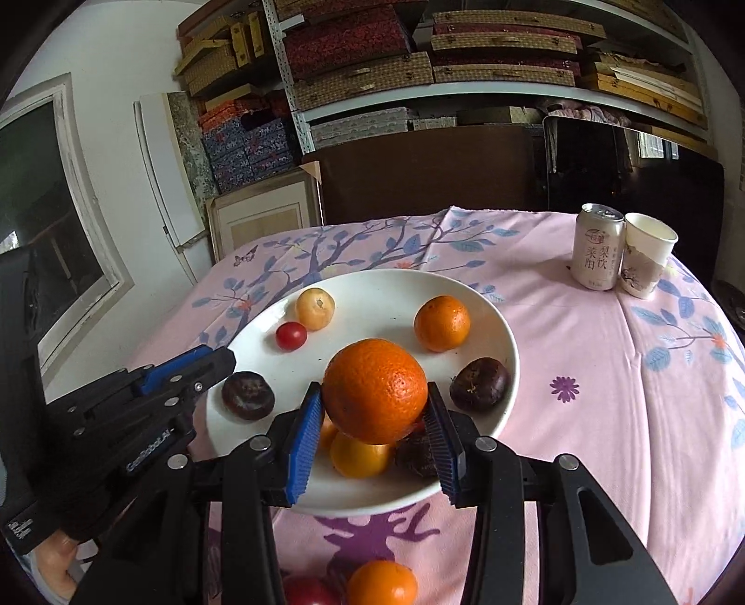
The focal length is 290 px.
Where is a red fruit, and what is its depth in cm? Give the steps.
Position in the image: (291, 334)
Opposite edges: (275, 336), (307, 336)
Size in the image = 307 - 275 = 32 px
Physical size: about 3.2 cm
Distance = focal length * physical size / size in the image = 290 * 3.2 / 32 = 29.0 cm
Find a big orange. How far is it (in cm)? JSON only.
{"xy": [373, 389], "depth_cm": 9.8}
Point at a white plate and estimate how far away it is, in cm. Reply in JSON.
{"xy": [378, 303], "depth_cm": 30.6}
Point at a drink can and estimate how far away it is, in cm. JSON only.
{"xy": [599, 230], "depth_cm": 22.3}
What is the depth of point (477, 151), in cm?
84.5
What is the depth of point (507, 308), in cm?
27.2
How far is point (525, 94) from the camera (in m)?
0.707
